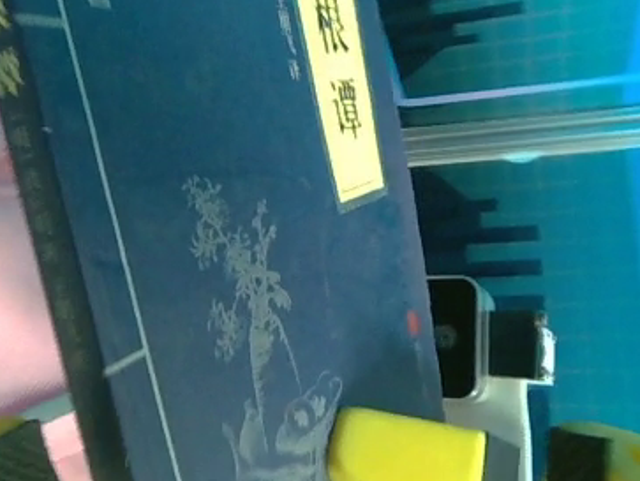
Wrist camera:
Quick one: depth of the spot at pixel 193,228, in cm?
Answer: 11.2 cm.
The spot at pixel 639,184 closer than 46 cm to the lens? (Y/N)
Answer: N.
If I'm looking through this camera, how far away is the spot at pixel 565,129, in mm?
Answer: 849 mm.
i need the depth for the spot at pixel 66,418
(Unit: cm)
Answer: 31.1 cm.
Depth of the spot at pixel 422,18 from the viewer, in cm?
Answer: 68.8 cm.
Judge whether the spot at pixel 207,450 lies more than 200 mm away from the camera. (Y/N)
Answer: N.
